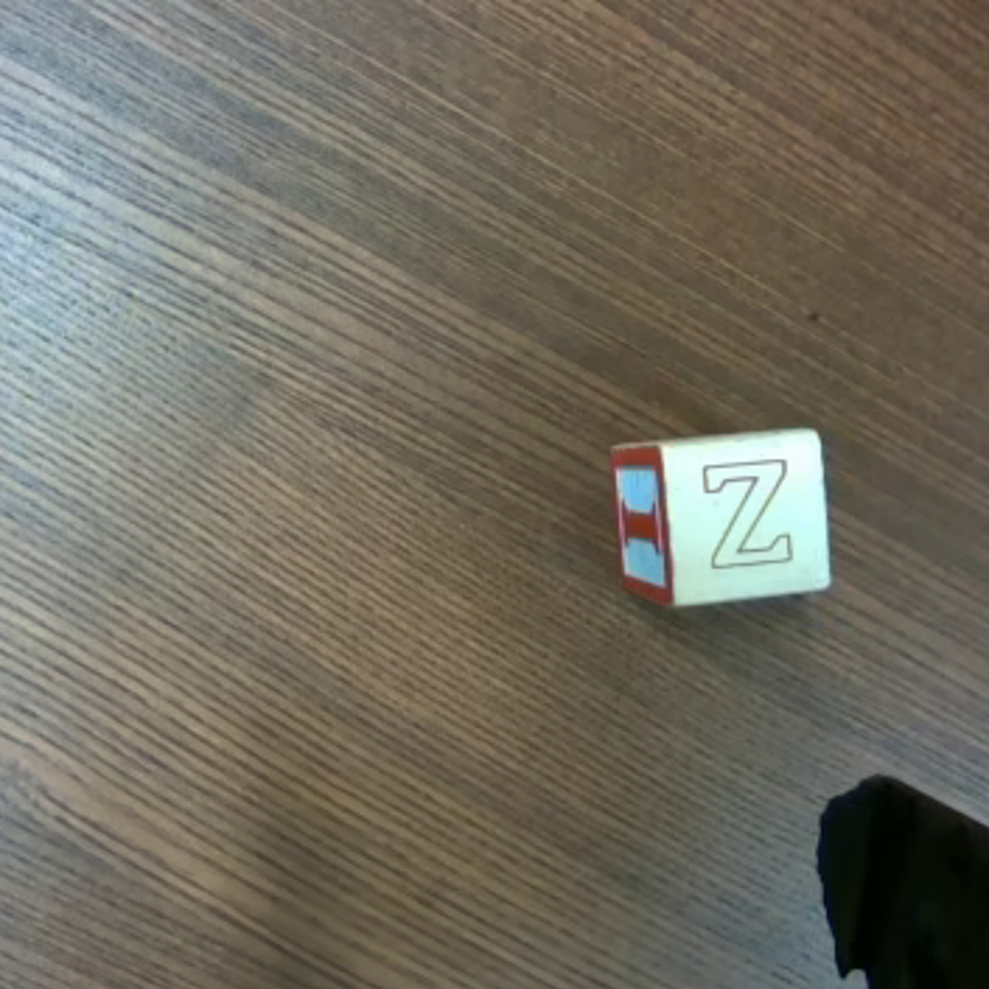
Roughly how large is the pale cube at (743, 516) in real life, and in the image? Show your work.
Real span: about 3.7 cm
Edge pixels: (621, 528), (825, 509)
Span in pixels = sqrt((825 - 621)^2 + (528 - 509)^2) = 205 px
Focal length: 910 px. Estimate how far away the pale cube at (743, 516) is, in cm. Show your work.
Distance = focal length * real span / span in pixels = 910 * 3.7 / 205 = 16.4 cm
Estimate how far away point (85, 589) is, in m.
0.184
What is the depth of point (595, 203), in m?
0.191
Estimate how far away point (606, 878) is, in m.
0.196
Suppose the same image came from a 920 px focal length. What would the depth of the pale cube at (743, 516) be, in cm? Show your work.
Distance = focal length * real span / span in pixels = 920 * 3.7 / 205 = 16.6 cm
